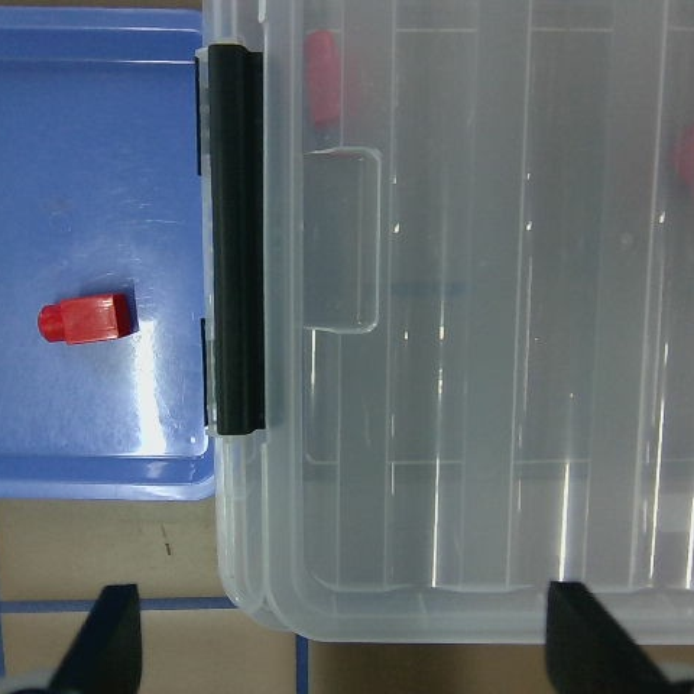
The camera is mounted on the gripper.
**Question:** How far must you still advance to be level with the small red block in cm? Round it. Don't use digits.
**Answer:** Thirty centimetres.

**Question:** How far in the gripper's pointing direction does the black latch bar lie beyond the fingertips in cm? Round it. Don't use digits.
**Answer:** Sixteen centimetres.

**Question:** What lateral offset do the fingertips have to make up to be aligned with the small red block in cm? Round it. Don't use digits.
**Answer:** Left: fifteen centimetres.

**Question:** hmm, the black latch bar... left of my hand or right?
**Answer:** Left.

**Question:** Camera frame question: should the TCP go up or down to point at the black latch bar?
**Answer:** Up.

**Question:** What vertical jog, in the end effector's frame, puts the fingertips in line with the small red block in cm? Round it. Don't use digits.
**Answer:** Up: five centimetres.

